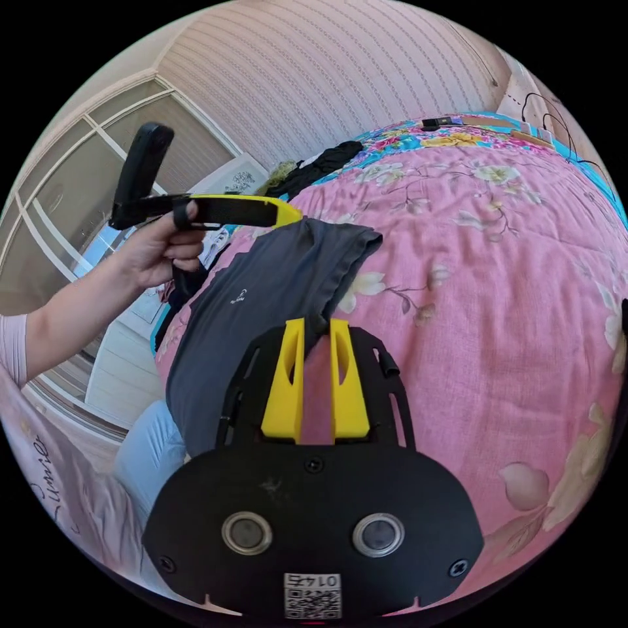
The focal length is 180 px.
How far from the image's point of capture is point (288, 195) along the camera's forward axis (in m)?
0.612

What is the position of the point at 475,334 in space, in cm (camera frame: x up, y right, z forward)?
(-1.0, 11.0, 9.7)

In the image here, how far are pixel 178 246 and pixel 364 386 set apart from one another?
0.218 metres

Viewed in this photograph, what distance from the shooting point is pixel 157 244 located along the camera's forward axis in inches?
5.47

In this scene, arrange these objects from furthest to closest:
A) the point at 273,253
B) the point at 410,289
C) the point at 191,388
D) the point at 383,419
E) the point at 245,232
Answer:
the point at 245,232
the point at 273,253
the point at 191,388
the point at 410,289
the point at 383,419

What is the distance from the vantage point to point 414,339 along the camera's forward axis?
121 mm

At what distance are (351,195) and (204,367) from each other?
43.0 centimetres

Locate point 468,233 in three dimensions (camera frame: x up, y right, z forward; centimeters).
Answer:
(9.0, 15.9, 13.7)

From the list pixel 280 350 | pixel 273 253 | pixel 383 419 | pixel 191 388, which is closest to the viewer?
pixel 383 419

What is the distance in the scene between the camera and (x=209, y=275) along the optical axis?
63.3cm

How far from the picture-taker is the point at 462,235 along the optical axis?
0.462ft

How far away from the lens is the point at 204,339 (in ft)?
1.112

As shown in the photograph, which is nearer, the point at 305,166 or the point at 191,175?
the point at 305,166

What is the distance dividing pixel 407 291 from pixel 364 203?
0.225 metres

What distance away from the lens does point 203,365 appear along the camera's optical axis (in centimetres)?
29.1

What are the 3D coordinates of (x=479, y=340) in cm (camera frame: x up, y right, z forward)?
(-1.3, 11.2, 9.4)

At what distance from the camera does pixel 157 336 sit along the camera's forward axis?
75.5 cm

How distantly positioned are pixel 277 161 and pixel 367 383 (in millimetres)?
2008

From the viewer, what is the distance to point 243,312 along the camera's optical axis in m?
0.305

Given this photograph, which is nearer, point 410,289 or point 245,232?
point 410,289

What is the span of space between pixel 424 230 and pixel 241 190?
1714 mm

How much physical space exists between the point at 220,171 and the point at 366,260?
69.34 inches

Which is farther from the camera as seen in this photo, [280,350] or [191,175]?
[191,175]
